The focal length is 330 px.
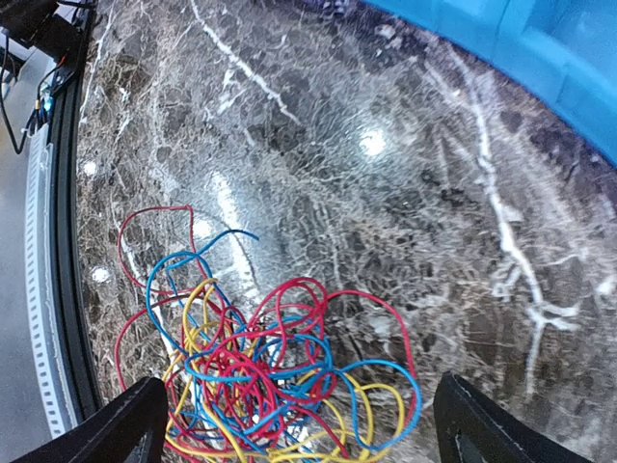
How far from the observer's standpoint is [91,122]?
12.29 inches

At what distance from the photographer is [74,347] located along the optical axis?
0.829 feet

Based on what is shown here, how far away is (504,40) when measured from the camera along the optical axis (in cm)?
12.9

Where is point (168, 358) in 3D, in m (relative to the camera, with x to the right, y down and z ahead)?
(-0.094, 0.091, 0.214)

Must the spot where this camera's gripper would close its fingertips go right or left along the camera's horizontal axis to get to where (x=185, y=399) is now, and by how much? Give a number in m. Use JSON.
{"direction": "left", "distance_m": 0.080}

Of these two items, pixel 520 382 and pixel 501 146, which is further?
pixel 501 146

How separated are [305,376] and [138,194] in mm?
196

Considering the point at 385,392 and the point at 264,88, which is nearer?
the point at 385,392

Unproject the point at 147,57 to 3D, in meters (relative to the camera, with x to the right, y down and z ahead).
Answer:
(-0.167, -0.191, 0.300)

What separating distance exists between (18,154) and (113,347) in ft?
1.286

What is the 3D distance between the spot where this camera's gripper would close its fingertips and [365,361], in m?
0.084

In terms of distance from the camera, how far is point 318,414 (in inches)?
6.78

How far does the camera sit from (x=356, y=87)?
0.675 ft

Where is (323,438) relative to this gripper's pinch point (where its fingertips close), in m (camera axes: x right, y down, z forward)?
(0.014, 0.069, 0.074)

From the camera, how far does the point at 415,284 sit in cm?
17.0

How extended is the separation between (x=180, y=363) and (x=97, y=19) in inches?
21.13

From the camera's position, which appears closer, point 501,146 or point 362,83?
point 501,146

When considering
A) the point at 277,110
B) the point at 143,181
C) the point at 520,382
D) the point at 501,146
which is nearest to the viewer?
the point at 520,382

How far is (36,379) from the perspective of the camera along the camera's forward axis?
0.879ft

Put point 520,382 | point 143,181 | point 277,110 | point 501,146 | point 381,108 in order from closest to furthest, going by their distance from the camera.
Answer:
point 520,382 → point 501,146 → point 381,108 → point 277,110 → point 143,181

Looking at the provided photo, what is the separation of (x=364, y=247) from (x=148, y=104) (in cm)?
24.1

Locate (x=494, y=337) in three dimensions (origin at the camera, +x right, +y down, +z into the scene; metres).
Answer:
(0.104, 0.056, 0.149)

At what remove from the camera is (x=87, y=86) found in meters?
0.339

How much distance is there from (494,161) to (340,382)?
0.154 meters

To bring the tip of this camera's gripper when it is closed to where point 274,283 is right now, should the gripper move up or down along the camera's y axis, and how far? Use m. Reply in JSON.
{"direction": "up", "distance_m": 0.021}

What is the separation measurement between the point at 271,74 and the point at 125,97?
0.573 ft

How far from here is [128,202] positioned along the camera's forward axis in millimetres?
257
